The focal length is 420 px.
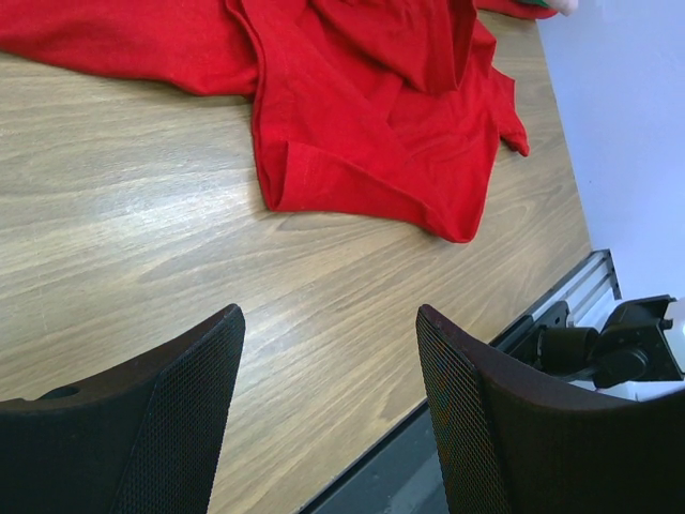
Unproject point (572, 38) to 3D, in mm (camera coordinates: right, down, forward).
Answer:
(352, -347, 642)

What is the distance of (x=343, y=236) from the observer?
0.336 metres

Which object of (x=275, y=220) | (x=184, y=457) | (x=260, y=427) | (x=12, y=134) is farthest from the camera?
(x=275, y=220)

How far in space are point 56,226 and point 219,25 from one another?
6.21 inches

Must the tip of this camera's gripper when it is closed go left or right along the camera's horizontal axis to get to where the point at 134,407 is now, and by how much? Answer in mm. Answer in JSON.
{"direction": "left", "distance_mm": 31}

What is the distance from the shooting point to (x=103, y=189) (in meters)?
0.226

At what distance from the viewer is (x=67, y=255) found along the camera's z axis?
0.695 feet

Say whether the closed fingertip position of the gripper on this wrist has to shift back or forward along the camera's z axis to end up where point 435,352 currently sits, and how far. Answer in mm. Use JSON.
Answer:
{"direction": "back", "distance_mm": 28}

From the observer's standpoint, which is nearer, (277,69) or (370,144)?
(277,69)

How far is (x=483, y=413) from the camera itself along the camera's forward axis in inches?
3.11

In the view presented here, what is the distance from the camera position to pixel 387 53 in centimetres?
36.2

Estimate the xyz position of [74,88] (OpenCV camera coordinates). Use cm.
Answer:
(-14.5, -9.3, 22.2)

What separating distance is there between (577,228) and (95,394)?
726 millimetres

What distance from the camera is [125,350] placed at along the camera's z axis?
0.736 feet

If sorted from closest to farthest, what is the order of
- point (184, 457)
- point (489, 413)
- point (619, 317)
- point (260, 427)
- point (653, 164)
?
1. point (489, 413)
2. point (184, 457)
3. point (260, 427)
4. point (619, 317)
5. point (653, 164)

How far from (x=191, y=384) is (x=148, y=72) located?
0.666 feet

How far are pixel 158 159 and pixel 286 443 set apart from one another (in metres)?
0.200

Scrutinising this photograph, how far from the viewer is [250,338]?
274mm

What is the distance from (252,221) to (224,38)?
117mm

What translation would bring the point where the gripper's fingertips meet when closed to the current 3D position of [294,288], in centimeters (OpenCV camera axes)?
(-3.0, 0.0, 15.1)

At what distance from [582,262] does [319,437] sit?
55.6cm

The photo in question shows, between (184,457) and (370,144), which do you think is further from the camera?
(370,144)

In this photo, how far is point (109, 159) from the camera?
0.230 meters

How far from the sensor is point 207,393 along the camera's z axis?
0.111 meters

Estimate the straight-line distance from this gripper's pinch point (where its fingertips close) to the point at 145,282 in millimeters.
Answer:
137

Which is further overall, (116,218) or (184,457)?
(116,218)

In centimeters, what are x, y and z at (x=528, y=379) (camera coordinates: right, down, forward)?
(3.6, 2.3, 8.2)
